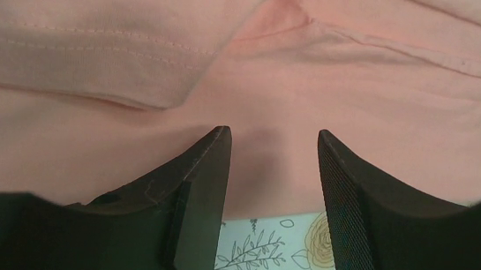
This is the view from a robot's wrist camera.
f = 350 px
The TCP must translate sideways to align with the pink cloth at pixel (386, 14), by 3 inches to the right.
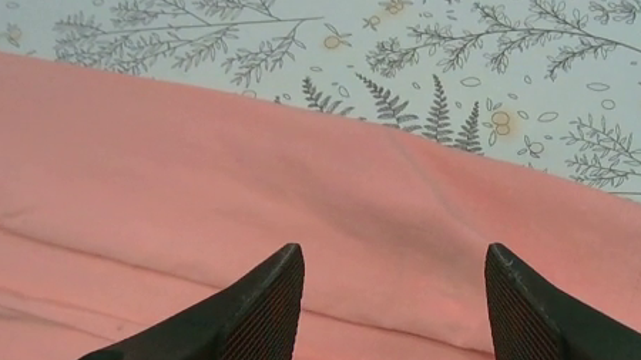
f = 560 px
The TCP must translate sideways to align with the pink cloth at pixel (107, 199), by 6 inches to the left.
